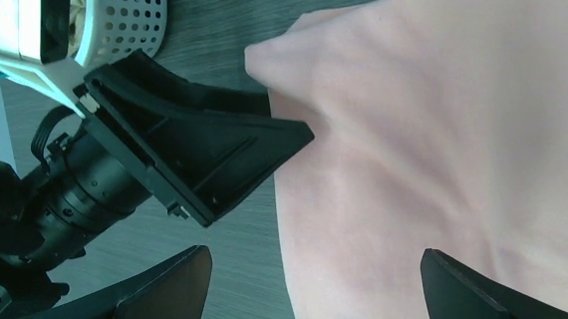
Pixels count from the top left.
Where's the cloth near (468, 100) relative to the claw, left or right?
right
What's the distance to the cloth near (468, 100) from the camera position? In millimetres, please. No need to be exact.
roughly 236 millimetres
